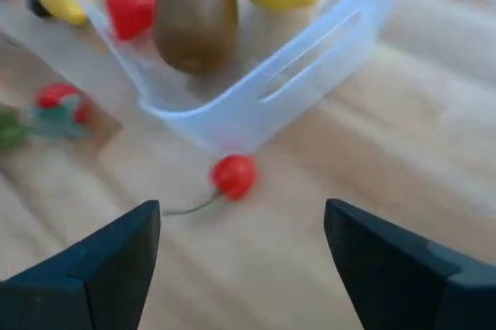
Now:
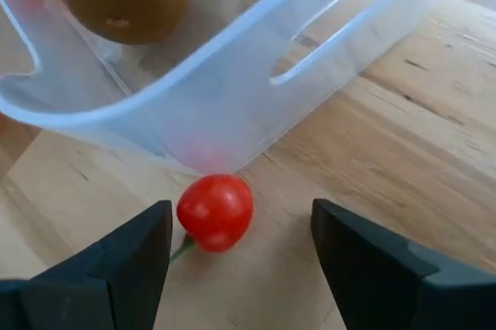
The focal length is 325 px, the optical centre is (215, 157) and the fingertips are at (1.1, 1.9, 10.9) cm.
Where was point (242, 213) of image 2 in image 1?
[250, 178]
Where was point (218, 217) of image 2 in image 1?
[235, 180]
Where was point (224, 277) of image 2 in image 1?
[238, 219]
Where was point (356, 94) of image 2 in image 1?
[324, 108]
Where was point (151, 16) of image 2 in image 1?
[211, 58]
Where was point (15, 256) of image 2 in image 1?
[103, 209]
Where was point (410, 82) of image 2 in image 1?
[358, 101]
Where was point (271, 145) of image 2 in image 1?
[270, 139]
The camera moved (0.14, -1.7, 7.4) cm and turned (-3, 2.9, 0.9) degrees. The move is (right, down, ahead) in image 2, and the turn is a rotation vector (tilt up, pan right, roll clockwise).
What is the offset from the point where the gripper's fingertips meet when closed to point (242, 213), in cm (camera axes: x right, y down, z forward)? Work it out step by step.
Same point in image 1: (250, 178)
Lens distortion: small
Corrected for the turn = (250, 178) rotated by (3, -2.9, -0.9) degrees = (234, 160)
Disparity in y = 160 - 213 = -53 px
Pixels from centre = 160 - 157 = 3 px
Depth = (focal length * move down - pixels from centre * move ahead) / disparity = (325 * (-1.7) - 3 * 7.4) / (-53) = (-552.5 - 22.2) / (-53) = -574.7 / (-53) = 10.8 cm
Right of the camera = (x - centre x) * depth / focal length = (242 - 215) * 10.8 / 325 = 0.9 cm
Down from the camera = (y - centre y) * depth / focal length = (213 - 157) * 10.8 / 325 = 1.9 cm
From the fingertips = (right, down, depth) - fingertips = (0.9, 1.9, 10.8) - (1.1, 1.9, 10.9) = (-0.2, 0.0, -0.1) cm
Is that point where the fingertips would close? yes
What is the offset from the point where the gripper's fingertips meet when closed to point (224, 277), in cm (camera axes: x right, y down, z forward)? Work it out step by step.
Same point in image 1: (238, 219)
Lens distortion: small
Corrected for the turn = (238, 219) rotated by (3, -2.9, -0.9) degrees = (222, 201)
Disparity in y = 201 - 277 = -76 px
Pixels from centre = 201 - 157 = 44 px
Depth = (focal length * move down - pixels from centre * move ahead) / disparity = (325 * (-1.7) - 44 * 7.4) / (-76) = (-552.5 - 325.6) / (-76) = -878.1 / (-76) = 11.6 cm
Right of the camera = (x - centre x) * depth / focal length = (224 - 215) * 11.6 / 325 = 0.3 cm
Down from the camera = (y - centre y) * depth / focal length = (277 - 157) * 11.6 / 325 = 4.3 cm
From the fingertips = (right, down, depth) - fingertips = (0.3, 4.3, 11.6) - (1.1, 1.9, 10.9) = (-0.8, 2.4, 0.7) cm
Is that point where the fingertips would close? no
